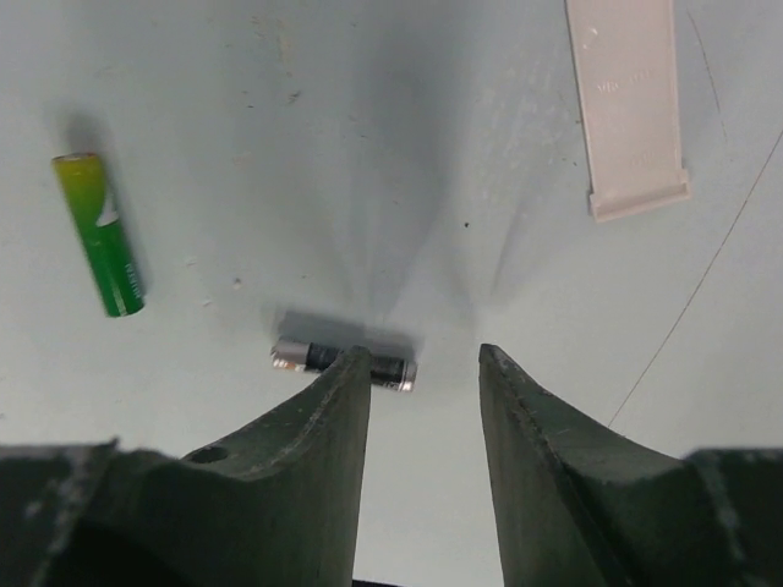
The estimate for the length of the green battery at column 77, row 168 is 44 mm.
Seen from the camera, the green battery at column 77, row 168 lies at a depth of 126 mm.
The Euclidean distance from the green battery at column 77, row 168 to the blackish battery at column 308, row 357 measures 78 mm.
